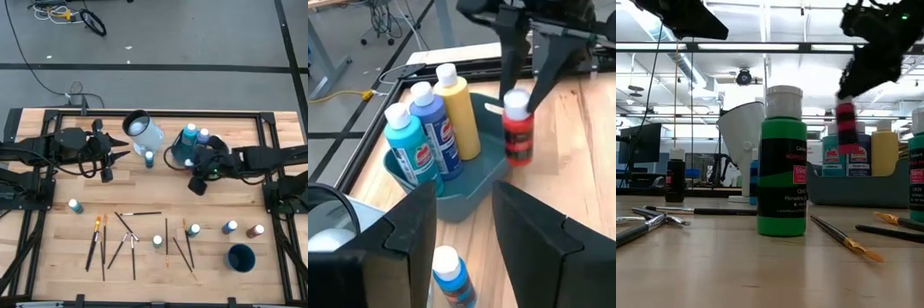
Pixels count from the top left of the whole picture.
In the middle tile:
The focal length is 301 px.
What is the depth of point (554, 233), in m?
0.066
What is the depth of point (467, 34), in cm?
291.3
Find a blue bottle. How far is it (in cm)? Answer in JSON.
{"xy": [435, 133], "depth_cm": 41.7}
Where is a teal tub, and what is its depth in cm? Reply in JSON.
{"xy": [463, 183], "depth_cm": 47.3}
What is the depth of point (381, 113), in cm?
65.6
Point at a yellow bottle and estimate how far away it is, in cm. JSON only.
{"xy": [457, 113], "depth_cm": 44.1}
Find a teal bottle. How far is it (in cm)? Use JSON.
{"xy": [408, 145], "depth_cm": 38.5}
